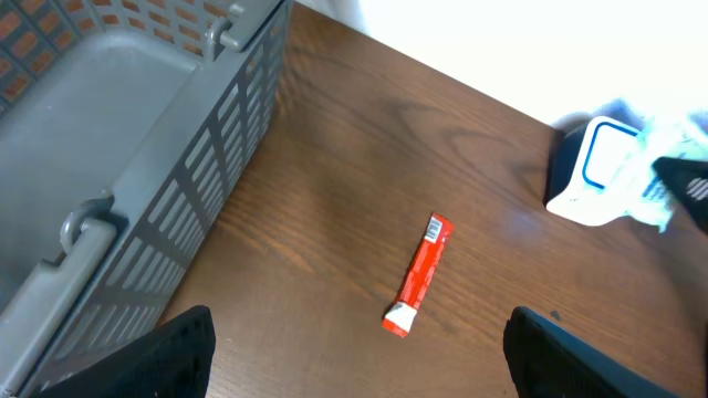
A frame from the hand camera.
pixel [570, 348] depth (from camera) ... 69 mm
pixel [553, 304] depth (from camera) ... 458 mm
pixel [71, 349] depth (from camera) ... 171 mm
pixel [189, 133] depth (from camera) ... 149 mm
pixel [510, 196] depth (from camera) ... 498 mm
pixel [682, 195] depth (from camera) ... 362 mm
